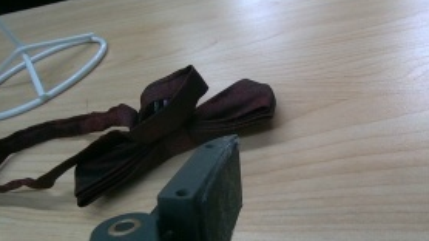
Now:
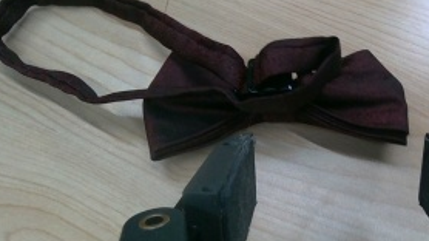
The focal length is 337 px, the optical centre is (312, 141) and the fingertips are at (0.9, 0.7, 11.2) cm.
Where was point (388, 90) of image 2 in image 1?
[255, 90]
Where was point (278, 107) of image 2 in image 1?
[163, 127]
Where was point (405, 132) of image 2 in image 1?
[269, 108]
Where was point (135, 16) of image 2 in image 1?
[77, 129]
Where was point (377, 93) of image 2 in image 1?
[247, 95]
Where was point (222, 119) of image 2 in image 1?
[131, 157]
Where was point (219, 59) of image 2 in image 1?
[116, 115]
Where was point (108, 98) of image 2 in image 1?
[50, 177]
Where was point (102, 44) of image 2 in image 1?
[57, 157]
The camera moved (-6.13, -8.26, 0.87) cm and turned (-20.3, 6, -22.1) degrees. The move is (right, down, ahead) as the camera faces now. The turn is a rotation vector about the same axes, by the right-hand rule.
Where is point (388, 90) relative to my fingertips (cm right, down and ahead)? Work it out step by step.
Match in image 1: (255, 90)
Lens distortion: small
Corrected for the turn = (255, 90) rotated by (20.3, -6, 22.1) degrees = (261, -74)
Parallax in y = -74 - 90 = -164 px
Pixels from centre = -74 - 141 = -215 px
Depth = (focal length × move down - pixels from centre × move ahead) / parallax = (337 × (-8.26) - (-215) × 0.87) / (-164) = (-2783.62 - (-187.05)) / (-164) = -2596.57 / (-164) = 15.8 cm
Right of the camera = (x - centre x) × depth / focal length = (388 - 312) × 15.8 / 337 = 3.6 cm
Down from the camera = (y - centre y) × depth / focal length = (90 - 141) × 15.8 / 337 = -2.4 cm
Offset = (right, down, depth) - fingertips = (3.6, -2.4, 15.8) - (0.9, 0.7, 11.2) = (2.7, -3.1, 4.6) cm
Would the fingertips close on that exact spot? no
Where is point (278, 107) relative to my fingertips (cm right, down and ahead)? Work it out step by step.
Match in image 1: (163, 127)
Lens distortion: small
Corrected for the turn = (163, 127) rotated by (20.3, -6, 22.1) degrees = (143, -77)
Parallax in y = -77 - 107 = -184 px
Pixels from centre = -77 - 141 = -218 px
Depth = (focal length × move down - pixels from centre × move ahead) / parallax = (337 × (-8.26) - (-218) × 0.87) / (-184) = (-2783.62 - (-189.66)) / (-184) = -2593.96 / (-184) = 14.1 cm
Right of the camera = (x - centre x) × depth / focal length = (278 - 312) × 14.1 / 337 = -1.4 cm
Down from the camera = (y - centre y) × depth / focal length = (107 - 141) × 14.1 / 337 = -1.4 cm
Offset = (right, down, depth) - fingertips = (-1.4, -1.4, 14.1) - (0.9, 0.7, 11.2) = (-2.3, -2.1, 2.9) cm
Would the fingertips close on that exact spot? no
